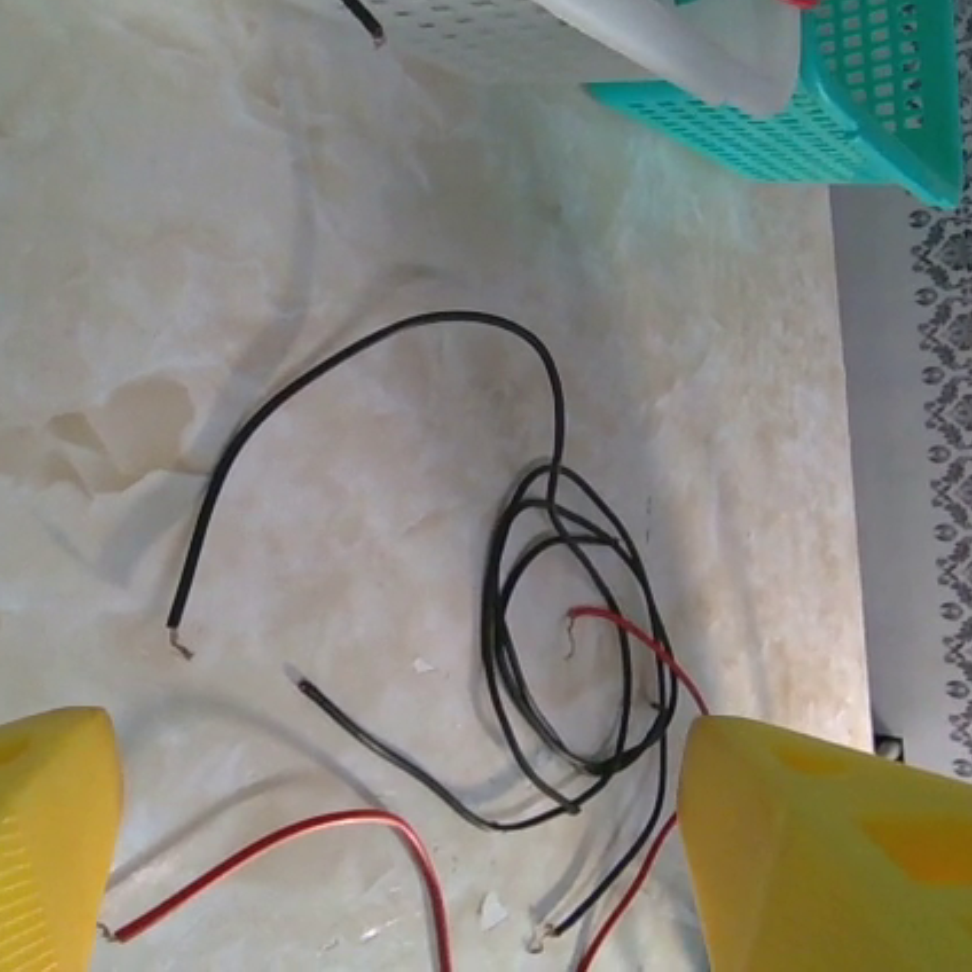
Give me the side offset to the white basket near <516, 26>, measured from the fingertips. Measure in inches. right 1.3
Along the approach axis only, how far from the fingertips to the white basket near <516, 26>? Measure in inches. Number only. 8.1
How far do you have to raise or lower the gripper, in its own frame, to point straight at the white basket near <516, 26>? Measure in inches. up 2.5
